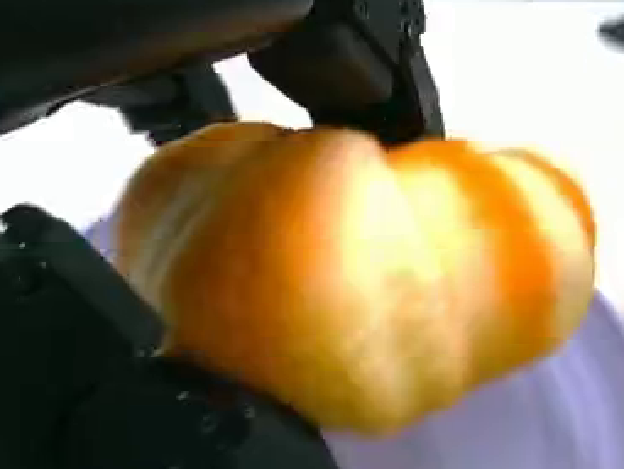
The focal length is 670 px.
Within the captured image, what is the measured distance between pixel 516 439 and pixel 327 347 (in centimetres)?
13.3

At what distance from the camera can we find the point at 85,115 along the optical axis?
34.5 cm

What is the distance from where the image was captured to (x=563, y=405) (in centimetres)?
21.7

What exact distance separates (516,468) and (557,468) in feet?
0.039

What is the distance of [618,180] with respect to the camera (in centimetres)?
32.9

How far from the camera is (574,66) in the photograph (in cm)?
42.7

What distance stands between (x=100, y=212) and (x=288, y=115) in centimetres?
11.8

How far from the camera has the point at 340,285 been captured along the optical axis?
0.102 meters

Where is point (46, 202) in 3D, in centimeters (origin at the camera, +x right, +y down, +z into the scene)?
(-11.5, -1.4, 29.0)

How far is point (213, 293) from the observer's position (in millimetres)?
103

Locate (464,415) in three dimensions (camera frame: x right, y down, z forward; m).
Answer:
(0.049, 0.058, 0.216)

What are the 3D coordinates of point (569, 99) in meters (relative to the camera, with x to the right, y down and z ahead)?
(0.154, -0.081, 0.391)

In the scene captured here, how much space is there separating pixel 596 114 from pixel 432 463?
10.22 inches

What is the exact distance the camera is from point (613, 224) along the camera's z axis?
30.2 cm

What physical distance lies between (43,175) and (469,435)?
21.6 centimetres

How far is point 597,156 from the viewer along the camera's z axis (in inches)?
13.56

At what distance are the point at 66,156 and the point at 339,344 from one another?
0.825 feet

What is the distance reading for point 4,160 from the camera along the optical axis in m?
0.310
